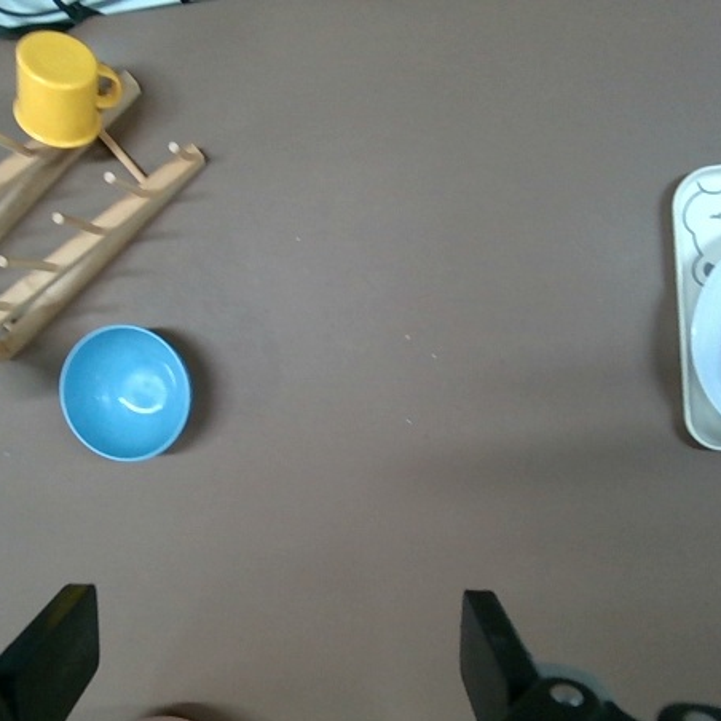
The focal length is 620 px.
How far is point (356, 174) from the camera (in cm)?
61.9
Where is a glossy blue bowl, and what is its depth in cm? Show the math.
Pixel: (126, 390)
Endpoints: (125, 326), (125, 460)
Size in the image = 460 − 326 = 134 px
Actual size ≈ 13.5 cm
Distance from the camera = focal length × actual size / size in the image = 620 × 13.5 / 134 = 62.5 cm
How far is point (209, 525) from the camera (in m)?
0.667
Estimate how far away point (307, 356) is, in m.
0.640
